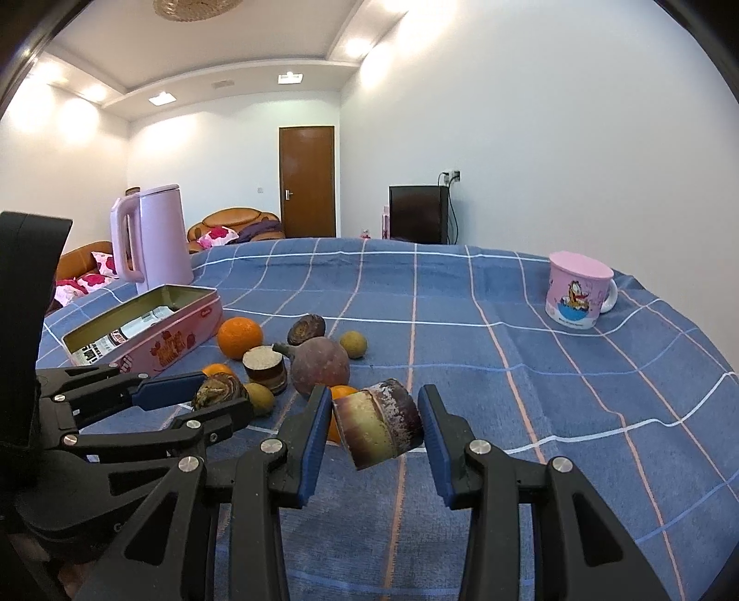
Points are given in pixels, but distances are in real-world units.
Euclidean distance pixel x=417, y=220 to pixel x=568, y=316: 65 inches.
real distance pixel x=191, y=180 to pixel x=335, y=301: 173 inches.
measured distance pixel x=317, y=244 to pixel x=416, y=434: 18 inches.
